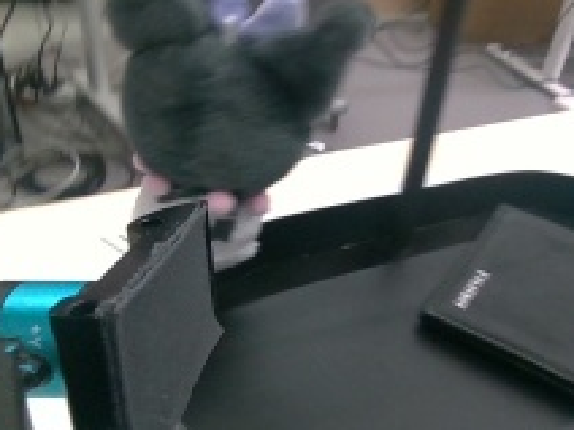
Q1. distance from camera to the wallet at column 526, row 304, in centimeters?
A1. Close to 27.7cm.

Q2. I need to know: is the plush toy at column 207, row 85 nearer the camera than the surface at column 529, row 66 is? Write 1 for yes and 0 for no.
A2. 1

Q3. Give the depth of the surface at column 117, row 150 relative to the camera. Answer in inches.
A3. About 63.3in from the camera.

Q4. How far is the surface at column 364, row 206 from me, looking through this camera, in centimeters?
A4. Depth: 31.4cm.

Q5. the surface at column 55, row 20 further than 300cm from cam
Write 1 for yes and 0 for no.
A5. 0

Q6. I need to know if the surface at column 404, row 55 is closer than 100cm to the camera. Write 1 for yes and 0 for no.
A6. 0

